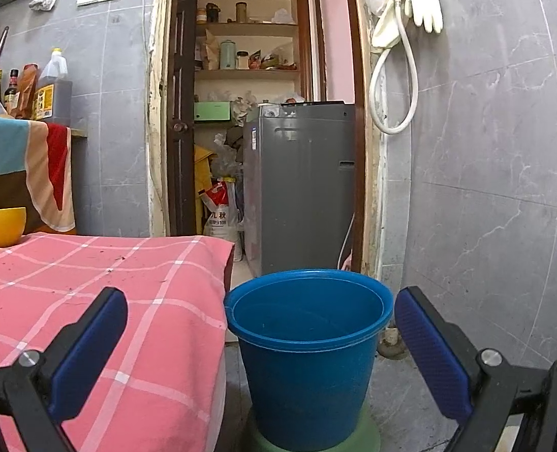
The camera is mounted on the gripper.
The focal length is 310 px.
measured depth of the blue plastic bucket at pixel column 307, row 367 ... 36.9 cm
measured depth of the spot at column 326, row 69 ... 186.0 cm
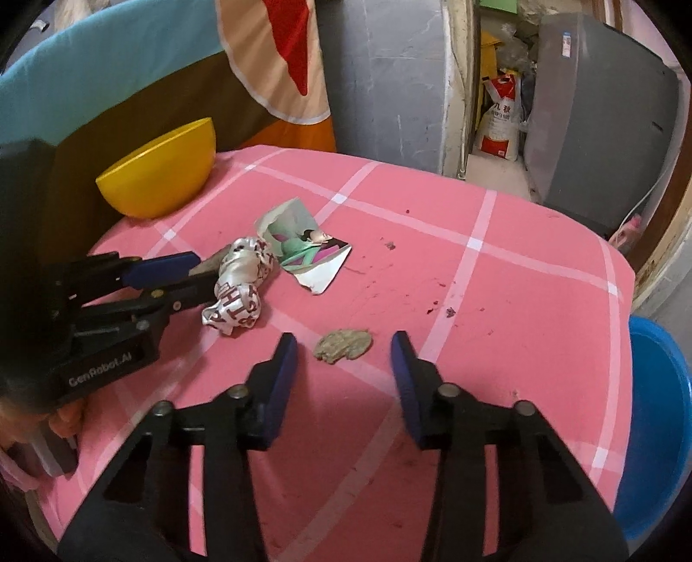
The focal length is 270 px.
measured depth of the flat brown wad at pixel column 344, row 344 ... 12.2 cm
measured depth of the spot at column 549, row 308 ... 11.1 cm
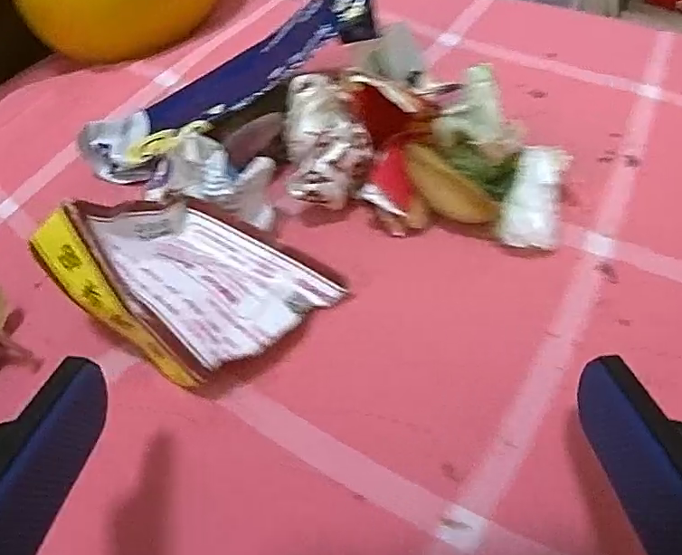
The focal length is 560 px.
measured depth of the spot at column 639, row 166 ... 18.5 cm
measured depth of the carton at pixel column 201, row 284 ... 14.4 cm
